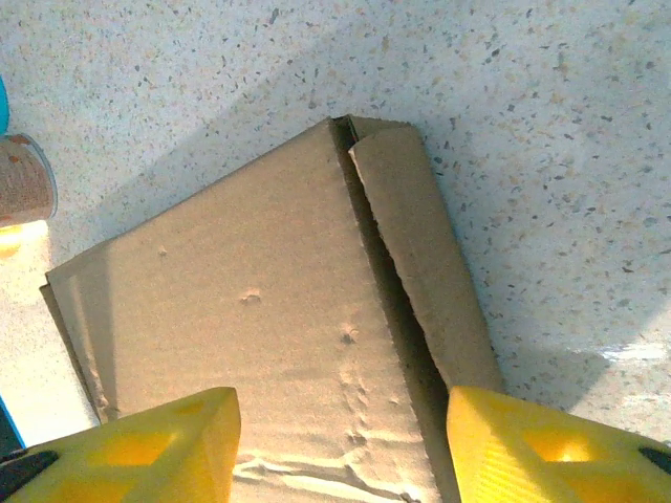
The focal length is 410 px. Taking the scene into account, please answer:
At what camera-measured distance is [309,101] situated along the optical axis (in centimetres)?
19.2

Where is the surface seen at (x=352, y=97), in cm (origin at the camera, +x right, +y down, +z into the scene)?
(0.7, -7.0, 18.1)

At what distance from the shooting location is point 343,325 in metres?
0.143

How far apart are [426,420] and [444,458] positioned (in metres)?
0.019

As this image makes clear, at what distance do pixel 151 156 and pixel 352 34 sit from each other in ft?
0.524

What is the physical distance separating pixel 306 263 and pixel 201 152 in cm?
13.2

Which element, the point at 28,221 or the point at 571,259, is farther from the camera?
the point at 28,221

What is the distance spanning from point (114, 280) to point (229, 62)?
0.134 meters

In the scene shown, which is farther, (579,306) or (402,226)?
(579,306)

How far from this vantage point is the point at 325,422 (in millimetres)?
163

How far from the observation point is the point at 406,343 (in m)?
0.133

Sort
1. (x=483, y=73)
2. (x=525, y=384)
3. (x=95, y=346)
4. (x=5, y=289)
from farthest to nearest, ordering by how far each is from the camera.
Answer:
(x=5, y=289)
(x=95, y=346)
(x=525, y=384)
(x=483, y=73)

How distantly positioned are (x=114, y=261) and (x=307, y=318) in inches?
5.19

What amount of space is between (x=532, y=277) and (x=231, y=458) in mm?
131

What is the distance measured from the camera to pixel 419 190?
14.9cm

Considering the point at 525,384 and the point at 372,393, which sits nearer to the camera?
the point at 372,393

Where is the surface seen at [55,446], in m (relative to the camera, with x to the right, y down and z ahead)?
(-0.046, 0.031, 0.066)

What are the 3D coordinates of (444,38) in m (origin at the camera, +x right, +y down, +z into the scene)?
(0.041, -0.083, 0.154)

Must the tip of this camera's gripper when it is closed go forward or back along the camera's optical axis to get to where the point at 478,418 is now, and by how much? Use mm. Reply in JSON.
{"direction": "back", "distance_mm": 19}

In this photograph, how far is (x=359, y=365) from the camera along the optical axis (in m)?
0.143

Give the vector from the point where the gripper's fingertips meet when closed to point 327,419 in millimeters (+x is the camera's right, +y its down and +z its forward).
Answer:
(-5, 30, 69)

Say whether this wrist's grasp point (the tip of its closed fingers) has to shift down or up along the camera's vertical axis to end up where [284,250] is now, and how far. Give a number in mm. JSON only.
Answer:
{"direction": "up", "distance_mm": 36}

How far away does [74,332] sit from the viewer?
28.0cm

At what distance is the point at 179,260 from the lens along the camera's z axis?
0.191 meters

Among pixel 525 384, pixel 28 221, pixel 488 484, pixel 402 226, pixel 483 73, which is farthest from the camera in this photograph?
pixel 28 221

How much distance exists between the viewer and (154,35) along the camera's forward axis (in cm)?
23.2

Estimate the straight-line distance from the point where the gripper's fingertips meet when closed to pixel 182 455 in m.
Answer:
0.039
